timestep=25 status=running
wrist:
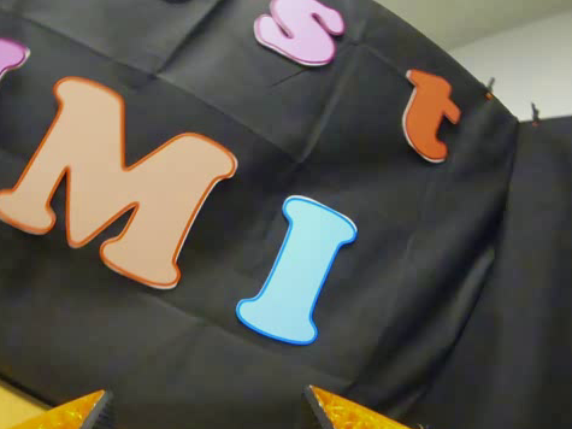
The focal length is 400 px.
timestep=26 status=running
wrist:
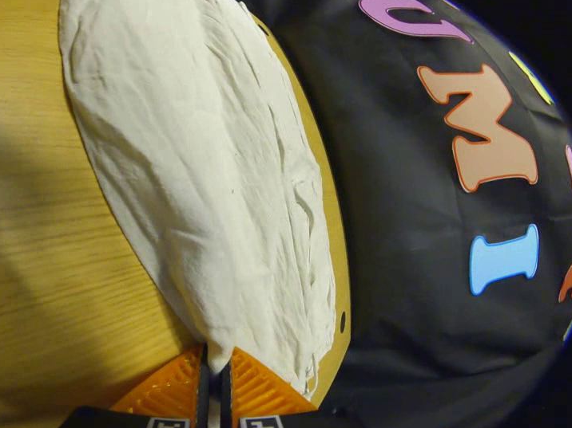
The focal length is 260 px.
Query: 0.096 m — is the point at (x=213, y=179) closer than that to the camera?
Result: nope
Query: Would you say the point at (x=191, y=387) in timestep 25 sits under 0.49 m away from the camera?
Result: nope
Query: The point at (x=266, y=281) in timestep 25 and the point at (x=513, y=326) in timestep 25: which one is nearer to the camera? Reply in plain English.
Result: Of the point at (x=513, y=326) in timestep 25 and the point at (x=266, y=281) in timestep 25, the one nearer the lens is the point at (x=266, y=281) in timestep 25.
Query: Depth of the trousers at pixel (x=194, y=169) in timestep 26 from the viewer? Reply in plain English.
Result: The range from the camera to the trousers at pixel (x=194, y=169) in timestep 26 is 0.139 m.
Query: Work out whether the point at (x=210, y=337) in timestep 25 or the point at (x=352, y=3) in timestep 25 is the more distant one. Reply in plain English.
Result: Checking the point at (x=210, y=337) in timestep 25 against the point at (x=352, y=3) in timestep 25, the farther from the camera turns out to be the point at (x=352, y=3) in timestep 25.
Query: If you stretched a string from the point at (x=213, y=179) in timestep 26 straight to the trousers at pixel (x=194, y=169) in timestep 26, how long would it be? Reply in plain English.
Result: The distance separating the point at (x=213, y=179) in timestep 26 and the trousers at pixel (x=194, y=169) in timestep 26 is roughly 0.023 m.
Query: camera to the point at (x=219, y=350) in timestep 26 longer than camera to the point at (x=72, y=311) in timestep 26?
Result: yep
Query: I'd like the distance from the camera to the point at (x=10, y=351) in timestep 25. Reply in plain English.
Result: The depth of the point at (x=10, y=351) in timestep 25 is 0.538 m.
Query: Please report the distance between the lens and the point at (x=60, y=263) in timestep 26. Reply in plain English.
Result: From the look of it, the point at (x=60, y=263) in timestep 26 is 0.068 m from the camera.
